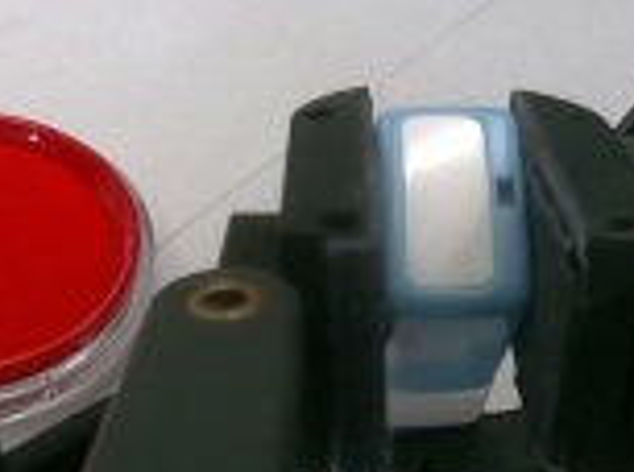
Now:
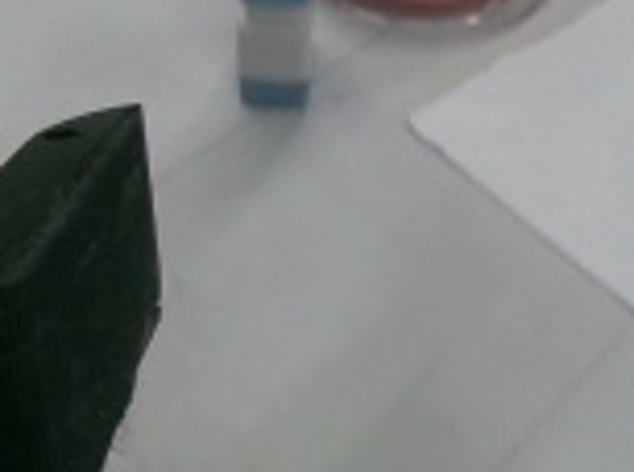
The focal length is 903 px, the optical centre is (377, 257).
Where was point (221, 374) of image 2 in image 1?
out of view
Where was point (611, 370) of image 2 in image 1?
out of view
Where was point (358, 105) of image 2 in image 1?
out of view
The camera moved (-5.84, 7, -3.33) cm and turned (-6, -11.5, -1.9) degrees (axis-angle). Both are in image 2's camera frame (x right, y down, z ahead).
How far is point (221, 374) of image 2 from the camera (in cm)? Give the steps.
Match in image 1: out of view, so can't triangulate
Estimated depth ≈ 16.6 cm
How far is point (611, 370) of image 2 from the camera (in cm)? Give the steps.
Match in image 1: out of view, so can't triangulate
Estimated depth ≈ 17.6 cm
